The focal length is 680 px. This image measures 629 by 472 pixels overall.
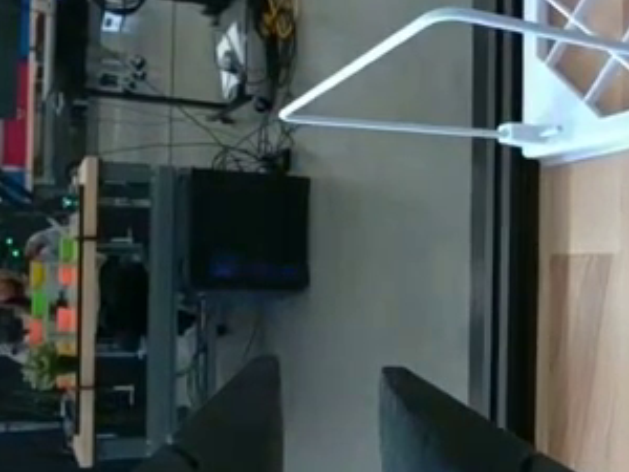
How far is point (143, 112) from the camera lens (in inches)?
149.77

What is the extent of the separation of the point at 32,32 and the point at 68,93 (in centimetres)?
29.2

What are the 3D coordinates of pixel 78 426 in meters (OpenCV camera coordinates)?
(-0.913, 0.737, 2.533)

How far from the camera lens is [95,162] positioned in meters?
2.564

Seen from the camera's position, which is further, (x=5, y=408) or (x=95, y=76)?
(x=5, y=408)

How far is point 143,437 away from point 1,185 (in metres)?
1.649

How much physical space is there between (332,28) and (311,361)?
1.267 meters

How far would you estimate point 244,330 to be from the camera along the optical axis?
3304 millimetres

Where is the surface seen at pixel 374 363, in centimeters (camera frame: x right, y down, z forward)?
(19.1, 41.7, 221.2)

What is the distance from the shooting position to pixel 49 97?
3026 millimetres

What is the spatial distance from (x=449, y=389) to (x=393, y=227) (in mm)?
543

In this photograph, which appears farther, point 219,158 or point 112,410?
point 219,158

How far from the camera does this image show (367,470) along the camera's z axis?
2.212 meters

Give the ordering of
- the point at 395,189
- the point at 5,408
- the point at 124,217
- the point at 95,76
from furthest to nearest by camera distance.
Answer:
1. the point at 5,408
2. the point at 95,76
3. the point at 124,217
4. the point at 395,189

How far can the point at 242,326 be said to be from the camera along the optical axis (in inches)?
130.86

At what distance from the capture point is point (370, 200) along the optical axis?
7.497ft

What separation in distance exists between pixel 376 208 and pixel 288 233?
0.512 meters

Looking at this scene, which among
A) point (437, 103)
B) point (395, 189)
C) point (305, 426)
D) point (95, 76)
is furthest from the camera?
point (95, 76)

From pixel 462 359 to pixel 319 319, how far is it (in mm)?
857

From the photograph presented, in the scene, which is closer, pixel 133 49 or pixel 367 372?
pixel 367 372

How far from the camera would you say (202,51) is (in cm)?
355.3

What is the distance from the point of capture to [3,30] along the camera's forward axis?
272.1 centimetres

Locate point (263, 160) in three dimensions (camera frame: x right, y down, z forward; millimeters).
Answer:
(-228, -325, 2970)
